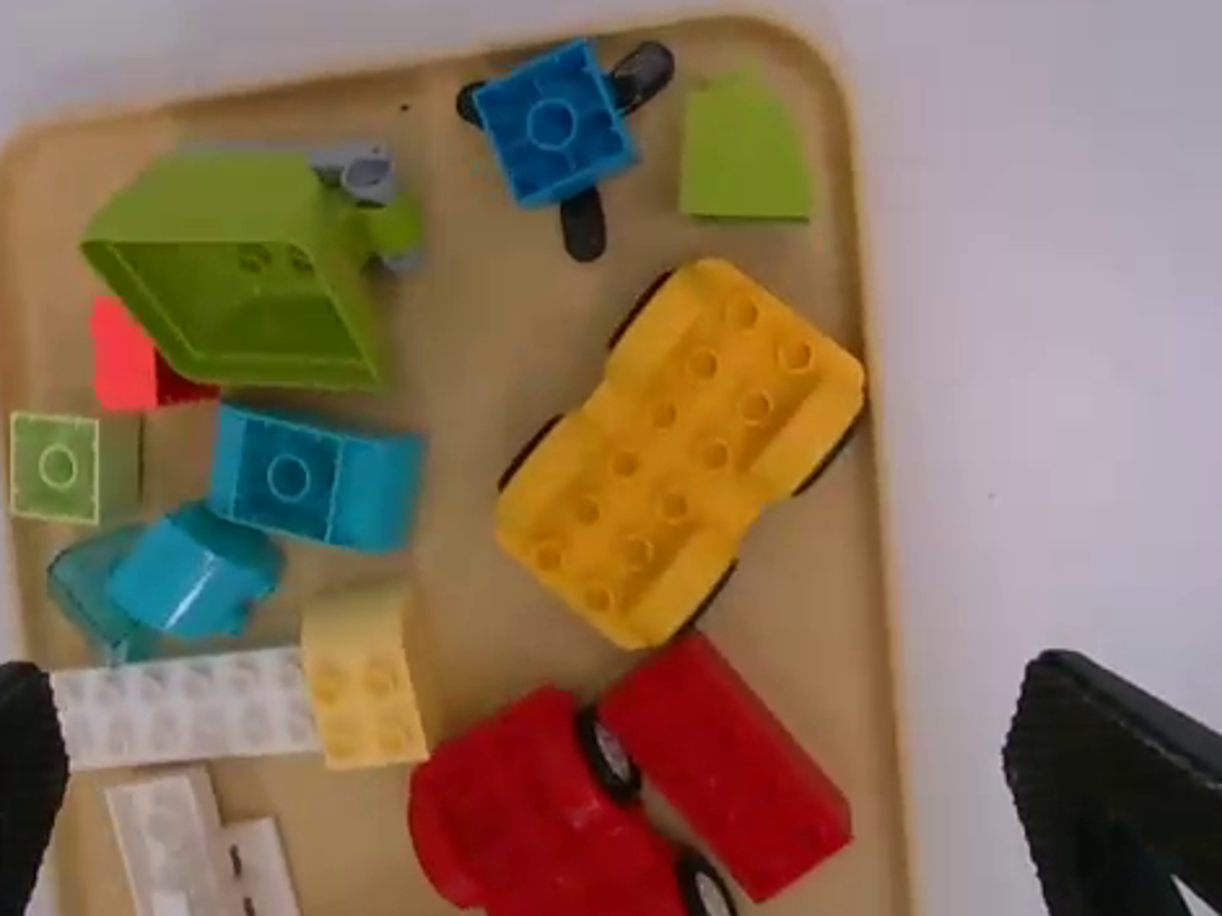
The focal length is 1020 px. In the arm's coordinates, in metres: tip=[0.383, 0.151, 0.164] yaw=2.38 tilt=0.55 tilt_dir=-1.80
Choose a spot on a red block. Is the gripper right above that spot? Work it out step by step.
Red block: pixel (730, 766)
Going straight down, the gripper lands at: (733, 493)
Gap right in the image ≈ -0.002 m
Gap up in the image ≈ -0.071 m
Image right, in the arm's axes = (cos(yaw), sin(yaw)) = (cos(2.38), sin(2.38)) = (-0.724, 0.690)
Image up, in the arm's axes = (-sin(yaw), cos(yaw)) = (-0.690, -0.724)
Move = gap right × image right + gap up × image up = -0.002 × (-0.724, 0.690) + (-0.071) × (-0.690, -0.724) = (0.050, 0.050) m
New position = tip + move = (0.383, 0.151) + (0.050, 0.050) = (0.433, 0.201) m
Distance to move = √(0.050² + 0.050²) = 0.071 m
Lined up (within 0.02 m)? 0.071 ≥ 0.02, so no
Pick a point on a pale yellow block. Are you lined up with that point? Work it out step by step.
Pale yellow block: pixel (372, 678)
Going straight down, the gripper lands at: (733, 493)
Gap right in the image ≈ -0.100 m
Gap up in the image ≈ -0.055 m
Image right, in the arm's axes = (cos(yaw), sin(yaw)) = (cos(2.38), sin(2.38)) = (-0.724, 0.690)
Image up, in the arm's axes = (-sin(yaw), cos(yaw)) = (-0.690, -0.724)
Move = gap right × image right + gap up × image up = -0.100 × (-0.724, 0.690) + (-0.055) × (-0.690, -0.724) = (0.110, -0.029) m
New position = tip + move = (0.383, 0.151) + (0.110, -0.029) = (0.493, 0.122) m
Distance to move = √(0.110² + (-0.029)²) = 0.114 m
Lined up (within 0.02 m)? 0.114 ≥ 0.02, so no
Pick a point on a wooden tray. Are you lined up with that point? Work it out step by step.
Wooden tray: pixel (880, 624)
Going straight down, the gripper lands at: (733, 493)
Gap right in the image ≈ 0.036 m
Gap up in the image ≈ -0.036 m
Image right, in the arm's axes = (cos(yaw), sin(yaw)) = (cos(2.38), sin(2.38)) = (-0.724, 0.690)
Image up, in the arm's axes = (-sin(yaw), cos(yaw)) = (-0.690, -0.724)
Move = gap right × image right + gap up × image up = 0.036 × (-0.724, 0.690) + (-0.036) × (-0.690, -0.724) = (-0.001, 0.051) m
New position = tip + move = (0.383, 0.151) + (-0.001, 0.051) = (0.382, 0.202) m
Distance to move = √((-0.001)² + 0.051²) = 0.051 m
Lined up (within 0.02 m)? 0.051 ≥ 0.02, so no
